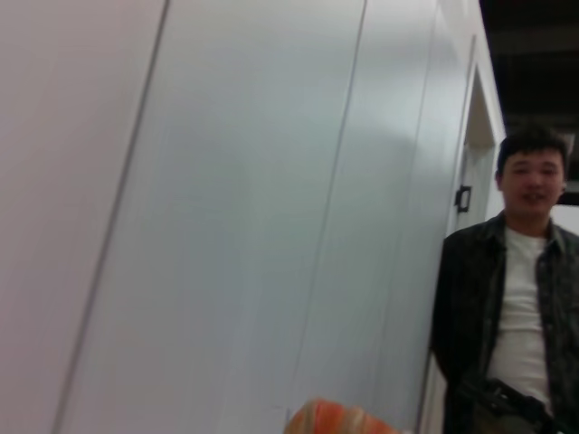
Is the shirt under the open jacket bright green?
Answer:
No, the shirt under the open jacket is white.
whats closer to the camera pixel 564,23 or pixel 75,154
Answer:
pixel 75,154
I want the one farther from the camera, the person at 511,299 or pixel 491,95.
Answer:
pixel 491,95
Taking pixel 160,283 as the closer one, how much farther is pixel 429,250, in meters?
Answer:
0.82
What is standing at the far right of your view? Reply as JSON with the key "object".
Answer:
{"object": "person"}
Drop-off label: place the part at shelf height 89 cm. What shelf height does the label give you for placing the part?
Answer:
89 cm
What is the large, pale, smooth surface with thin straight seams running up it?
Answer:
It is a panelled wall.
